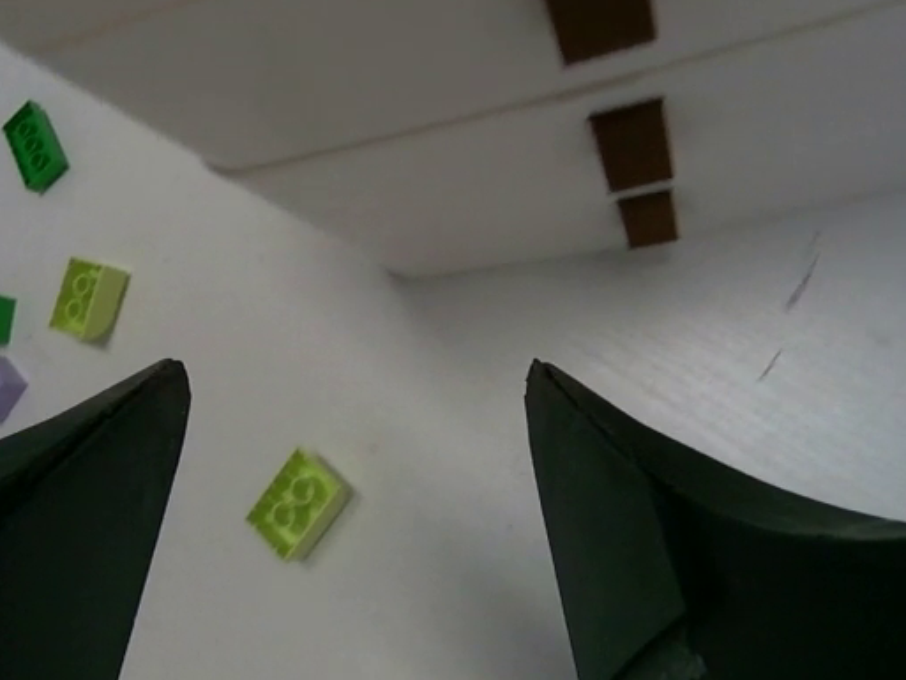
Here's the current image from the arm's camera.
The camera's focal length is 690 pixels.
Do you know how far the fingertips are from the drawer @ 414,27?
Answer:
About 8.2 centimetres.
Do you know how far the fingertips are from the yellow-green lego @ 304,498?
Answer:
About 20.5 centimetres.
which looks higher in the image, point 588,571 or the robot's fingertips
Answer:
The robot's fingertips.
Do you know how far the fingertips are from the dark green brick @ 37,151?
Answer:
About 43.0 centimetres.
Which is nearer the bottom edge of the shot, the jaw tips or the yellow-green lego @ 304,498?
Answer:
The yellow-green lego @ 304,498.
